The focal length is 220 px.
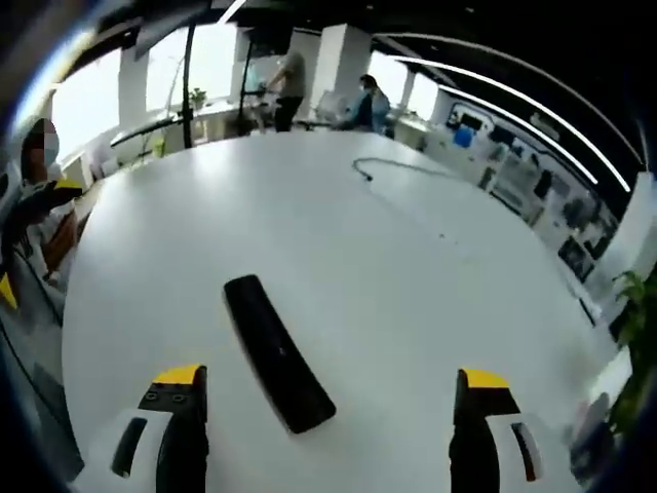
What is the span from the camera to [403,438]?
0.13 m

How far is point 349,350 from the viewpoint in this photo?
0.594 feet

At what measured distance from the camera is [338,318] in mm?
203

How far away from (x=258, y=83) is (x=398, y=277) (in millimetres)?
1782

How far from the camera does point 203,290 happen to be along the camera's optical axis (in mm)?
197

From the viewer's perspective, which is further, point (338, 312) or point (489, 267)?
point (489, 267)

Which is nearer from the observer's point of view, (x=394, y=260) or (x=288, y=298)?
(x=288, y=298)

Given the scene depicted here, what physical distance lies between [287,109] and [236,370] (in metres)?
2.52

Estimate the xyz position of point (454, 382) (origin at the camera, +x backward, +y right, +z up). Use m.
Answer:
(-0.165, 0.123, -0.117)

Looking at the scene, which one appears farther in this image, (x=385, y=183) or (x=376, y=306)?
(x=385, y=183)

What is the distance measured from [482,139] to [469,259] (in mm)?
3022

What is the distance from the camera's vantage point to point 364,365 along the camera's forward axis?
0.17 meters

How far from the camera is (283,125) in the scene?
2.00 metres

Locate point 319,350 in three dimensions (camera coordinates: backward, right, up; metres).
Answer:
(-0.177, -0.008, -0.075)

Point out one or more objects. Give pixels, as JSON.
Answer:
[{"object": "loose cable", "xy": [397, 163]}]

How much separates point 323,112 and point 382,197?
2719mm

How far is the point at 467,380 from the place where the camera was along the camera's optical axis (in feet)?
0.26

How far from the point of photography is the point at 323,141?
0.66 meters
